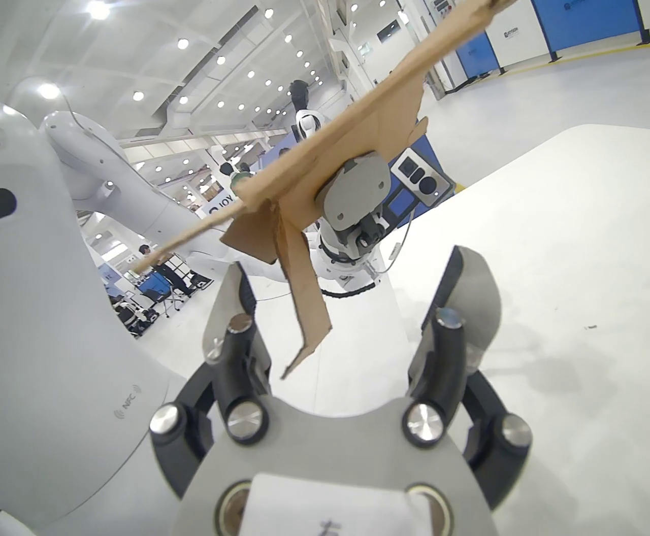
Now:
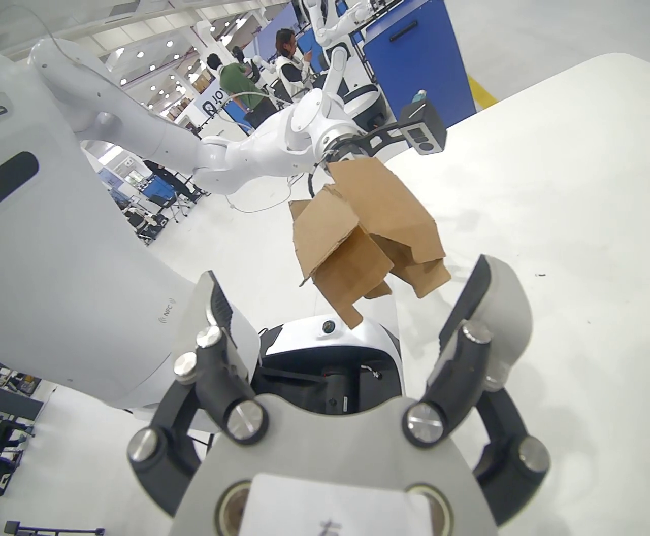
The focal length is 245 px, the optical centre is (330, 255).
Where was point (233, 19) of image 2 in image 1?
[242, 145]
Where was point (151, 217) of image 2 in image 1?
[142, 312]
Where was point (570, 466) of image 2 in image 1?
out of view
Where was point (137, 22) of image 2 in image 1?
[159, 143]
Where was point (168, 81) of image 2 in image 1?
[181, 191]
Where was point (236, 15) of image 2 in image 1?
[245, 142]
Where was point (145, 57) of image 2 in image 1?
[162, 171]
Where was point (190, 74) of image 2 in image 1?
[201, 185]
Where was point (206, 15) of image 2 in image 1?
[219, 141]
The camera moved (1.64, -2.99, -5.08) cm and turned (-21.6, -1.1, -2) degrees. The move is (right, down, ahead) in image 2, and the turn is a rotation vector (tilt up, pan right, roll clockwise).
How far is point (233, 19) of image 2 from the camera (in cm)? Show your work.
Match in image 1: (242, 145)
Lens distortion: too large to triangulate
Depth by eye ~ 532.3 cm
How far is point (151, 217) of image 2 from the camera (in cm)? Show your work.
Match in image 1: (142, 312)
Lens distortion: too large to triangulate
Depth by eye ~ 463.2 cm
